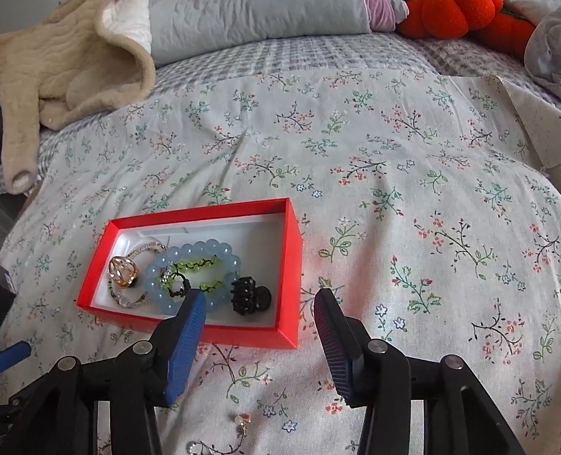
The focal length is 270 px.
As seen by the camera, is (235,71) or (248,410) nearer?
(248,410)

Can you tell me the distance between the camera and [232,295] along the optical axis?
169 millimetres

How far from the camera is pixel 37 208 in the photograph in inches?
15.47

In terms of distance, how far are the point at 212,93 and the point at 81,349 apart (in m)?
0.411

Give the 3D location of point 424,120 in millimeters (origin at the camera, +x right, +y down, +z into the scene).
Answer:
(202, -147, 314)

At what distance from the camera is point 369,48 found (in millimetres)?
431

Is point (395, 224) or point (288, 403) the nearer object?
point (288, 403)

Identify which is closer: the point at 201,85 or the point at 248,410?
the point at 248,410

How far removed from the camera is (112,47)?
549 mm

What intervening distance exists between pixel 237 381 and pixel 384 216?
0.177m

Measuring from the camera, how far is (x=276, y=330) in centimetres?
13.3

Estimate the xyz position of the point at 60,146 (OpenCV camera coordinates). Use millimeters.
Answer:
(-569, -213, 505)

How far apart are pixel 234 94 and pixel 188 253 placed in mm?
300

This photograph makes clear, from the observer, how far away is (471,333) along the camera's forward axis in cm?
15.1

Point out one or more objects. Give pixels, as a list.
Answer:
- red box (290,282)

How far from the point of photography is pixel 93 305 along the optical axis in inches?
7.30

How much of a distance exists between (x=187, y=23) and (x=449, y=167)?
2.261 ft

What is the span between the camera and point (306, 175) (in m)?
0.273
